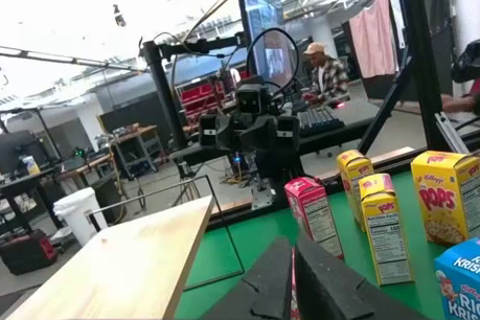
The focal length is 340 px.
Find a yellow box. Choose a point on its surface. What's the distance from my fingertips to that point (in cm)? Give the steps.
Where the fingertips would meet: pixel (292, 250), depth ~ 11.0 cm
Yellow box: pixel (387, 240), depth ~ 40.1 cm
Forward = object depth - fingertip depth = 40.1 - 11.0 = 29.1 cm
Right of the fingertips ~ 13.9 cm
Down from the fingertips ~ 3.9 cm
Distance = sqrt(forward**2 + right**2 + down**2) = sqrt(29.1**2 + 13.9**2 + 3.9**2) = 32.5 cm
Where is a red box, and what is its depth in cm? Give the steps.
Location: (305, 192)
Edges: (299, 225), (331, 214)
Size in pixels = sqrt((331 - 299)**2 + (225 - 214)**2) = 34 px
Physical size ~ 5.1 cm
Distance = focal length * physical size / size in pixels = 340 * 5.1 / 34 = 51.0 cm
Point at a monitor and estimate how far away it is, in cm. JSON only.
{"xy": [275, 67], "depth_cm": 128.6}
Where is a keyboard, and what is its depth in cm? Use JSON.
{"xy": [319, 121], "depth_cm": 122.6}
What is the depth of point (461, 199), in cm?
40.1
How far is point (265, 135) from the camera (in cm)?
57.9
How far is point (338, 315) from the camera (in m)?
0.062
